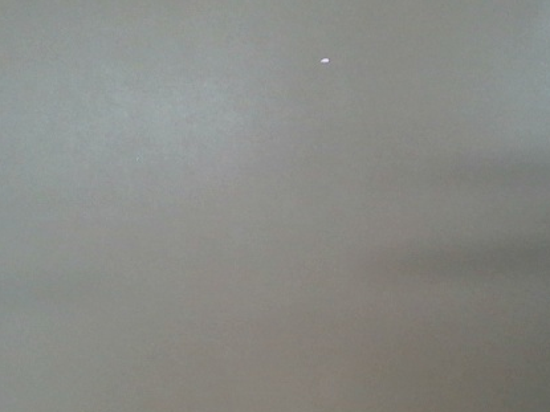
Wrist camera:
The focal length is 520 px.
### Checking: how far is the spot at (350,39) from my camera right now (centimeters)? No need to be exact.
55

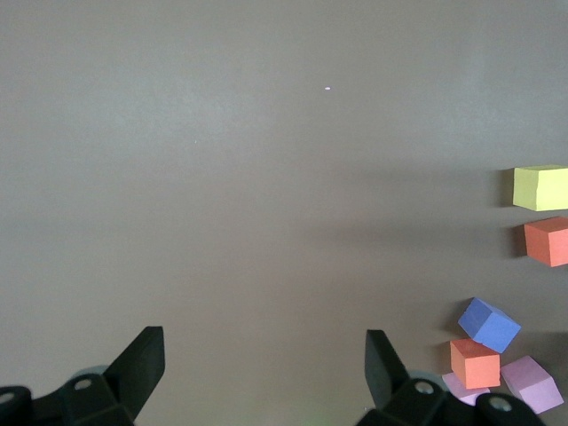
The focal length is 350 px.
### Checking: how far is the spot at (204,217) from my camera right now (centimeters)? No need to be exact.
60

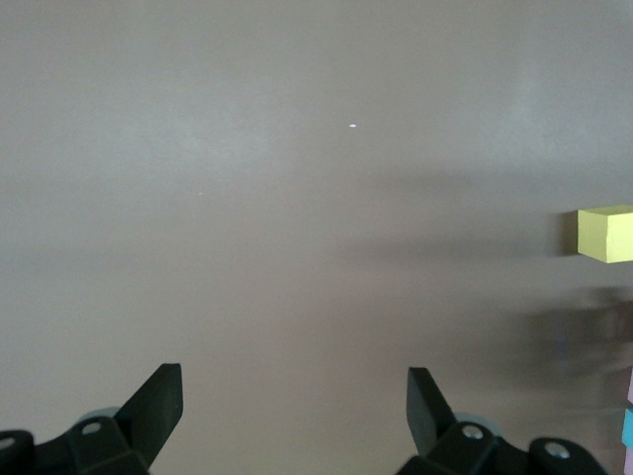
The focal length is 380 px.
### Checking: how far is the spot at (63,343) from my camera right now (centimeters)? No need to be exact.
60

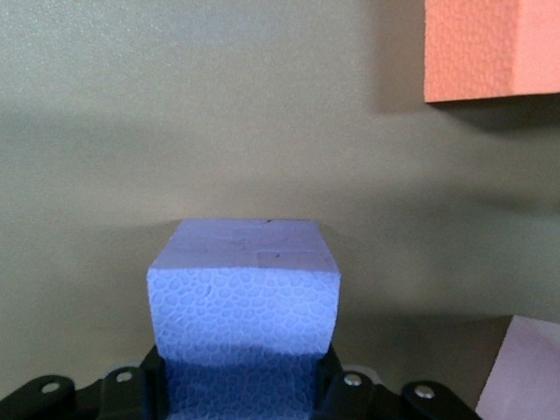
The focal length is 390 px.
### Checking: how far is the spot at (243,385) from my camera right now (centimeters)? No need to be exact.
13

